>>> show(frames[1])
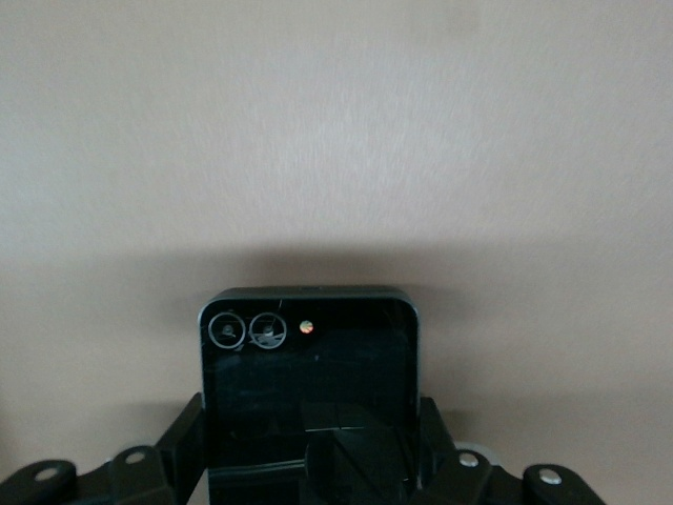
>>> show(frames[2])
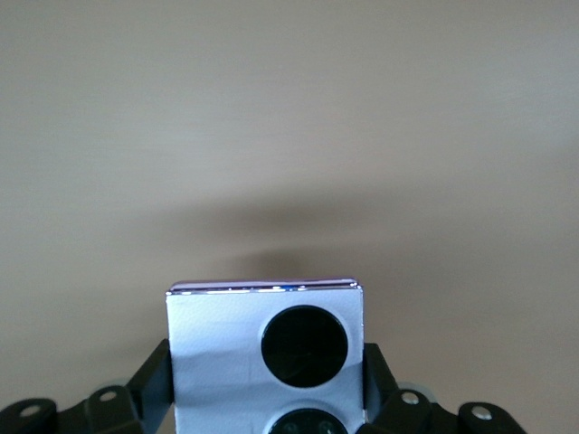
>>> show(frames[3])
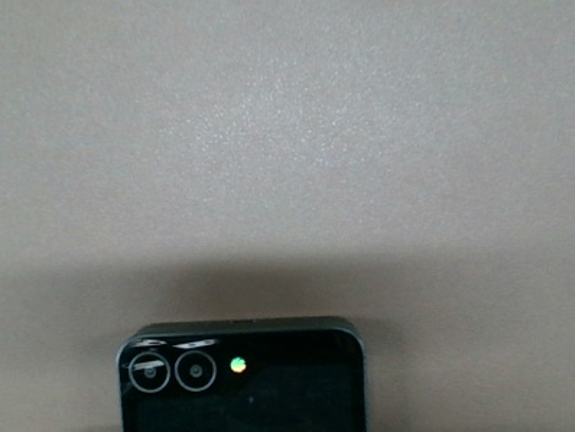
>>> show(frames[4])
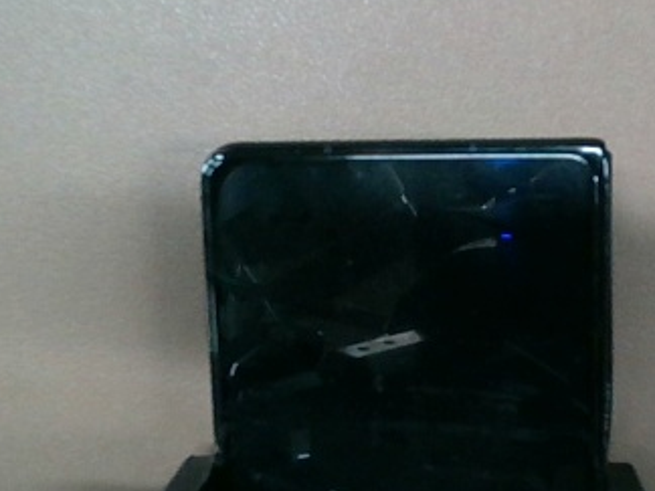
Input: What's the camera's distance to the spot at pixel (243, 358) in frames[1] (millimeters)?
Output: 134 millimeters
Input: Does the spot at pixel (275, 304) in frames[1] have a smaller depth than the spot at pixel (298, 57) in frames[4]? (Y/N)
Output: Y
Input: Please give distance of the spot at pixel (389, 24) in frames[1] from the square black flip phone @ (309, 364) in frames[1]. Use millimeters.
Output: 119 millimeters
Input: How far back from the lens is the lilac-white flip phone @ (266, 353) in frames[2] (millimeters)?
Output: 140 millimeters
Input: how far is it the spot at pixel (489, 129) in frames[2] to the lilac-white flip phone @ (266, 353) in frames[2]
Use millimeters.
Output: 235 millimeters
